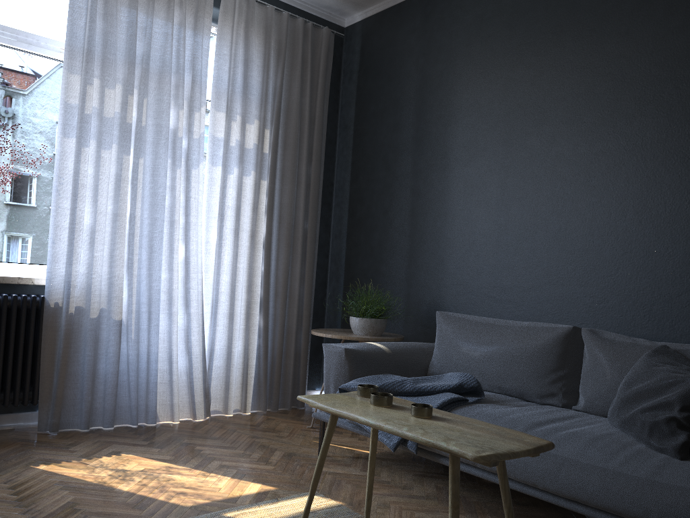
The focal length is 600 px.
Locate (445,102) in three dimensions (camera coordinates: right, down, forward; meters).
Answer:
(0.65, -1.07, 3.87)

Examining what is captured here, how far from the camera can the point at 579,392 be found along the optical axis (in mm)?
2778

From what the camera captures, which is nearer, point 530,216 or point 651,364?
point 651,364

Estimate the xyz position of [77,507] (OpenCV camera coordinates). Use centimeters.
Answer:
(-102, 91, 228)

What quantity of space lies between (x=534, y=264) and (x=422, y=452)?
1293 mm

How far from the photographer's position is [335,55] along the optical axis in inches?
185

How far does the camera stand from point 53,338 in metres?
3.28

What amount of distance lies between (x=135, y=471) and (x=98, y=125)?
6.27 feet

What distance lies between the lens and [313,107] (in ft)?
14.3

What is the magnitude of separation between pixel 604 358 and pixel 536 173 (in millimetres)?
1189

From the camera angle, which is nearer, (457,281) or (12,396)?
(12,396)

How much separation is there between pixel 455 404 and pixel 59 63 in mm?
3047

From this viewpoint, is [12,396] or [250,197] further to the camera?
[250,197]

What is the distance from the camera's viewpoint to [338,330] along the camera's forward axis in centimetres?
390

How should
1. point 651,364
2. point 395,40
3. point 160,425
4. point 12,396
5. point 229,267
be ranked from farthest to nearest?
point 395,40
point 229,267
point 160,425
point 12,396
point 651,364

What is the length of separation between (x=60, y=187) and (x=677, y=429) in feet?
10.2

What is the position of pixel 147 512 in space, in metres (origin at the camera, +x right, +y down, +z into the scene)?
(-0.75, 0.93, 2.28)

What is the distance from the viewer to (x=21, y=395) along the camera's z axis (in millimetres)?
3238

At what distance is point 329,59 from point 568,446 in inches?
130

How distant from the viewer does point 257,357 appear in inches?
162

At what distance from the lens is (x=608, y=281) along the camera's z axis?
9.71 ft

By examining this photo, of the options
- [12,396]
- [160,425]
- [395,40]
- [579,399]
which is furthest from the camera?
[395,40]

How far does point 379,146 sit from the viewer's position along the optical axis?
434cm
